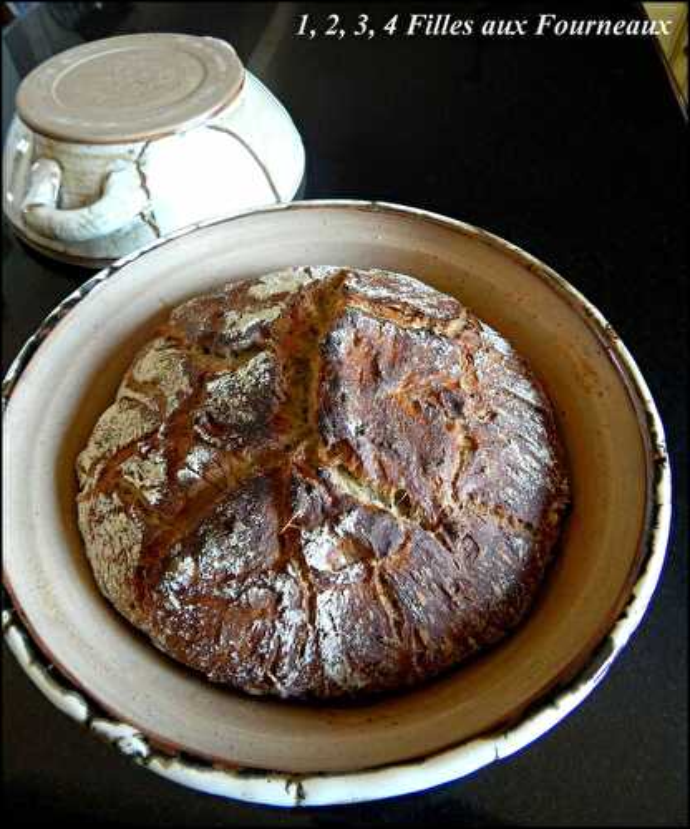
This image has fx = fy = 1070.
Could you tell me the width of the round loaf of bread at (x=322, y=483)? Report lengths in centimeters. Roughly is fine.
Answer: Probably around 23 cm.
